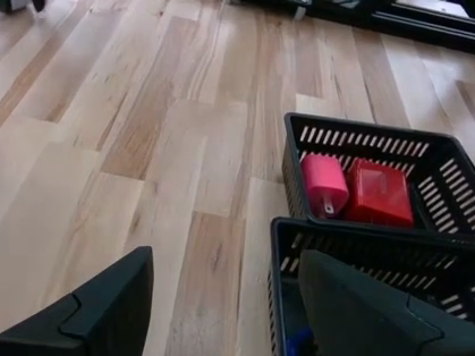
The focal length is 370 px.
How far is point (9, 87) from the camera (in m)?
0.360
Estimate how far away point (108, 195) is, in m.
0.299
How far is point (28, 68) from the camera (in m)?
0.382
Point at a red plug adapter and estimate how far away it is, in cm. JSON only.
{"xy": [379, 208], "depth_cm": 29.2}
